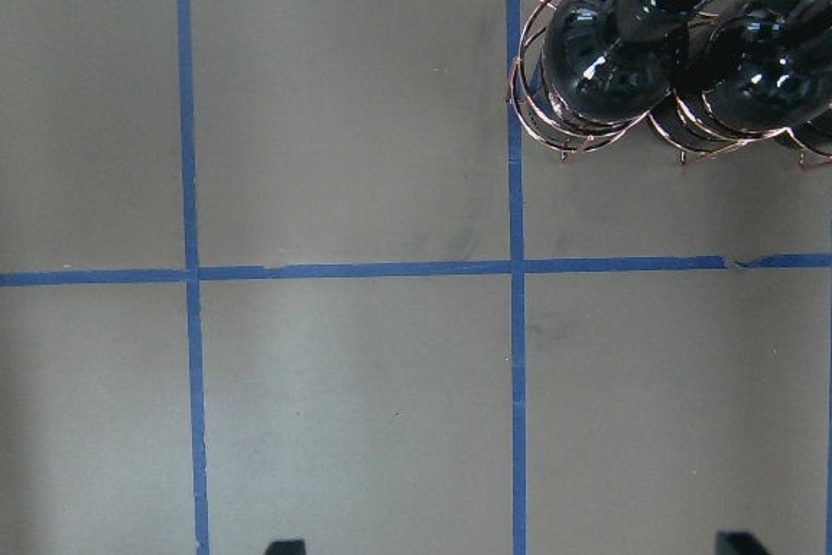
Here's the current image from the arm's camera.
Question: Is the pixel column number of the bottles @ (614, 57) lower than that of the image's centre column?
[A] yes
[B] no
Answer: B

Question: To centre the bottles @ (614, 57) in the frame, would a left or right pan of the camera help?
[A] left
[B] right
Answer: B

